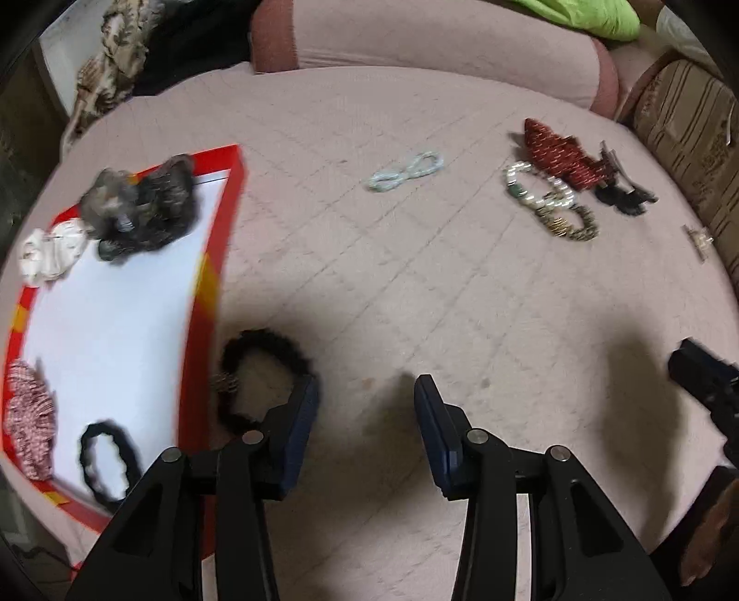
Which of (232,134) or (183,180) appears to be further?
(232,134)

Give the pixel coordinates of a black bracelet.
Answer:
[87, 455]

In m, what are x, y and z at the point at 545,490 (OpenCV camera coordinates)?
(0.049, 0.050, 0.055)

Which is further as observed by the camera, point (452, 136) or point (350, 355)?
point (452, 136)

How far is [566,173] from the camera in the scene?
20.5 centimetres

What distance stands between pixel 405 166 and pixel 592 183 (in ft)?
0.642

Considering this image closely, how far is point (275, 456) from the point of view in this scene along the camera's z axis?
70mm

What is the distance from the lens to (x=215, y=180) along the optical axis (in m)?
0.194

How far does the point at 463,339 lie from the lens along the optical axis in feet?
0.471

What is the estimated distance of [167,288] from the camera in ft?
0.485

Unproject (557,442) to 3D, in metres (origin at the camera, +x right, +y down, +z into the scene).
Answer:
(0.102, 0.071, 0.115)

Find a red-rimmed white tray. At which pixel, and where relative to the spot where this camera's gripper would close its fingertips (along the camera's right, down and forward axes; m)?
[202,296], offset (-0.083, -0.041, -0.004)

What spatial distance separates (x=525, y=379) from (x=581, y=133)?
0.406m

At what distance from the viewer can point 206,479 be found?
6.1cm

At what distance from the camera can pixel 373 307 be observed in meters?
0.151

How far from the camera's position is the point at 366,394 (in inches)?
5.11

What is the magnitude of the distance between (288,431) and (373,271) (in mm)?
105

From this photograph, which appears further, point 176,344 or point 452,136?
point 452,136

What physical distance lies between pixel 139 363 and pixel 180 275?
6.1cm

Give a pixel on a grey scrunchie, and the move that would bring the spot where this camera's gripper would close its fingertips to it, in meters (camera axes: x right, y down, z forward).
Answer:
(142, 208), offset (-0.131, -0.094, -0.010)
